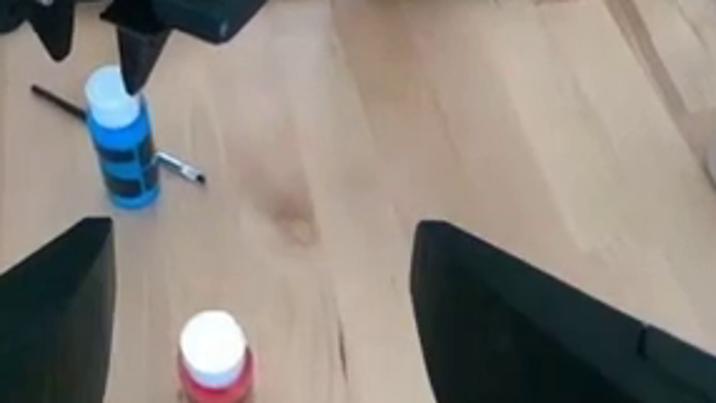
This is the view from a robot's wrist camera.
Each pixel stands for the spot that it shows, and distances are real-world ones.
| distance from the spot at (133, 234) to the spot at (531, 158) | 24.8 cm. |
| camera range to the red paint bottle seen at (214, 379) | 34.3 cm. |
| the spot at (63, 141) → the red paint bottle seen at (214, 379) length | 23.0 cm. |
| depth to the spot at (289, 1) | 57.7 cm. |
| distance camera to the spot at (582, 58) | 57.4 cm. |
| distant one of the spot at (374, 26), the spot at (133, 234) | The spot at (374, 26). |
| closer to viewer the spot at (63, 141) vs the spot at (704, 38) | The spot at (63, 141). |
